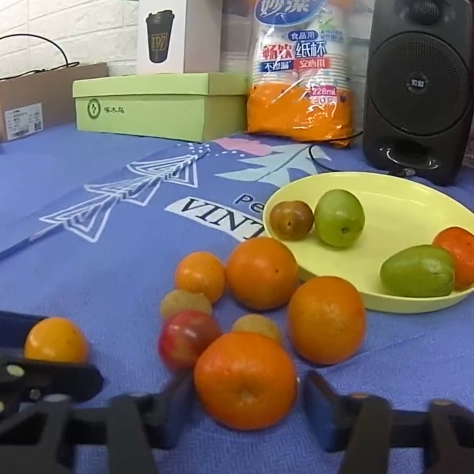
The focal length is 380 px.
<question>Would the green fruit at (421, 270) appear on the left or right if this photo were shown unmirrored?</question>
<answer>right</answer>
<question>In a left-right flipped copy of this picture, which side would the green fruit at (421, 270) be on relative to the brownish fruit at (292, 217), right or left?</question>
<answer>left</answer>
<question>Should the robot plan a narrower path for the green box at (201, 105) than for the green fruit at (421, 270)?</question>
<answer>no</answer>
